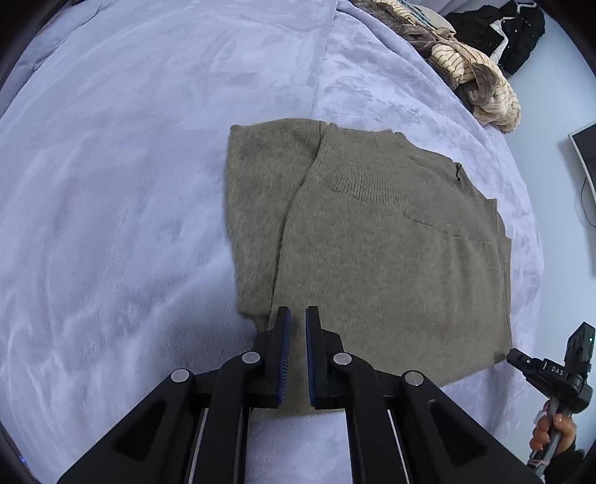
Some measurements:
[request] How far from the camera would you say the folded olive-brown sweater near (373, 252) is?
[reply] 7.9 inches
[request] Compute the depth of pixel (487, 203) in camera coordinates.
[reply] 11.8 inches
[request] Between the pale lavender plush blanket near (123, 208) and pixel (444, 127), which is nearer the lens?
[reply] the pale lavender plush blanket near (123, 208)
[request] If you measured straight from the pale lavender plush blanket near (123, 208) to pixel (444, 127) with a ruler, what would you get?
[reply] 17.9 inches
[request] what's the gap in depth from pixel (199, 182) to pixel (279, 64)
[reply] 1.9 inches
